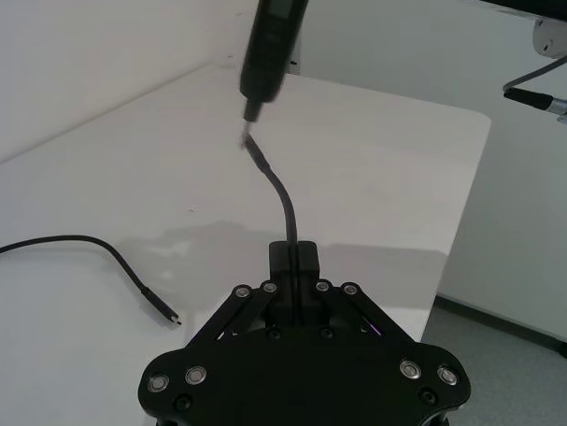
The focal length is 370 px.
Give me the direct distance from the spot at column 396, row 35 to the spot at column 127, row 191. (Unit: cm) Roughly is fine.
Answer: Roughly 66 cm.
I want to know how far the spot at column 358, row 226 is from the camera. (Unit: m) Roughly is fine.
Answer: I'd estimate 0.36 m.
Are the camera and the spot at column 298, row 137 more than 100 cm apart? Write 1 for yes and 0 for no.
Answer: 0
